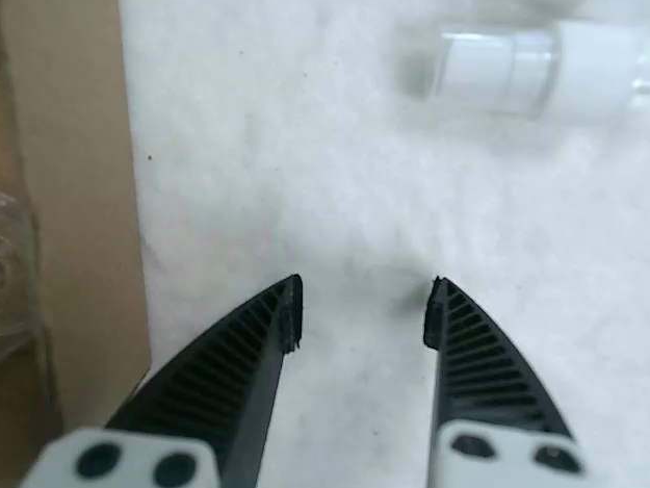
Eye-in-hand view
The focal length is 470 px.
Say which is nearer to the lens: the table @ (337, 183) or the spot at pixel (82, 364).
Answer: The spot at pixel (82, 364)
